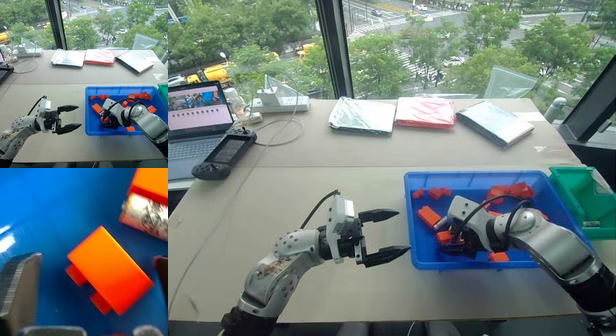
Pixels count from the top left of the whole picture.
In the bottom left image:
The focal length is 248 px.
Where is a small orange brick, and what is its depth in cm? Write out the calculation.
Pixel: (109, 270)
Edges: (79, 244), (133, 303)
Size in pixels = sqrt((133 - 79)^2 + (303 - 244)^2) = 80 px
Actual size ≈ 3.1 cm
Depth = focal length * actual size / size in pixels = 248 * 3.1 / 80 = 9.6 cm
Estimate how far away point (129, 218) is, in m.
0.104
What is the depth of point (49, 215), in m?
0.119
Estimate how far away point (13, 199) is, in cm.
12.0
